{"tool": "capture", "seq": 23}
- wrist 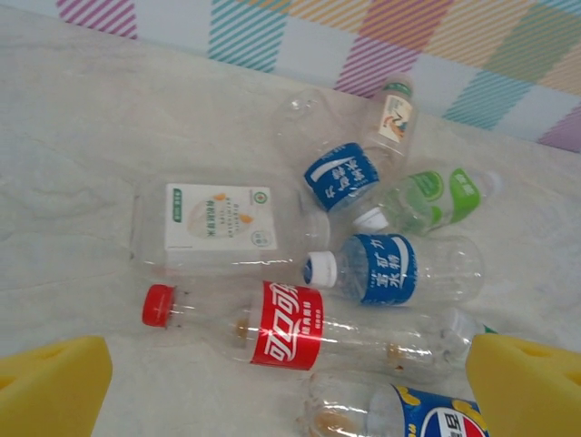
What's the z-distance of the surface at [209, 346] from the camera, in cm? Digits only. 28.5
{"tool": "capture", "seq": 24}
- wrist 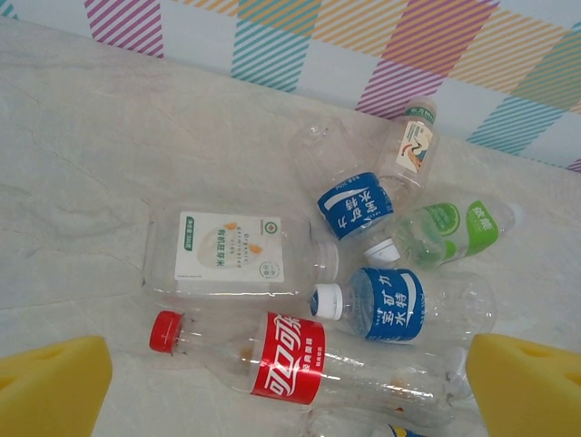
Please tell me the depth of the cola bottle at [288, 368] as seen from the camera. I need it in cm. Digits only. 24.9
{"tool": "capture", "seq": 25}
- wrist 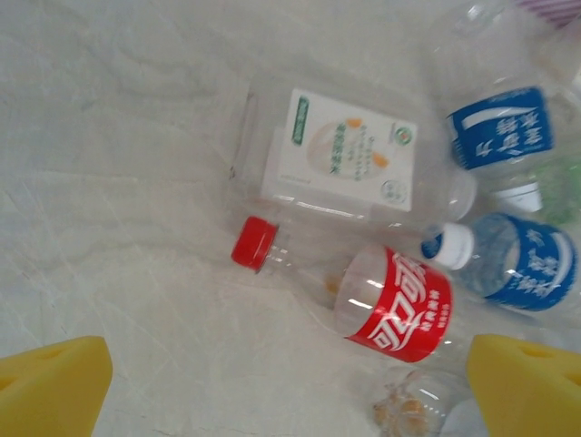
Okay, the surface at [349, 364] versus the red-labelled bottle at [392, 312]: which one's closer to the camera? red-labelled bottle at [392, 312]
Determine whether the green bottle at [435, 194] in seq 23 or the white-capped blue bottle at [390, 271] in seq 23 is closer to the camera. white-capped blue bottle
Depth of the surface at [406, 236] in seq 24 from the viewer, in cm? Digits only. 35.2
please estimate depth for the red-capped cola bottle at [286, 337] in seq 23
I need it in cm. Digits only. 24.5
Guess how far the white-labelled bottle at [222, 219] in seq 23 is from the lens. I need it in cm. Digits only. 28.8
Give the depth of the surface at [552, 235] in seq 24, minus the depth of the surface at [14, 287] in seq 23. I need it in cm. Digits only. 18.5
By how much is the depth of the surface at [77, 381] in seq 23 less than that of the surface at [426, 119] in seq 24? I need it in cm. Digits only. 35.0
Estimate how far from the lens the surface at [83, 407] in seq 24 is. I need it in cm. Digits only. 8.2
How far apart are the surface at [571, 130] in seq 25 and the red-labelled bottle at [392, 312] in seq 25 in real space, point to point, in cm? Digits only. 22.5
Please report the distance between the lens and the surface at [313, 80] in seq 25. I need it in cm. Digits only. 28.1
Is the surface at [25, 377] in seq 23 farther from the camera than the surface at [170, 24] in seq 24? No.
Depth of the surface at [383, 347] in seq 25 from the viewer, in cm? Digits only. 20.4
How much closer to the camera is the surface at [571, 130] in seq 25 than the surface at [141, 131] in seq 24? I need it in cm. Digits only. 11.2
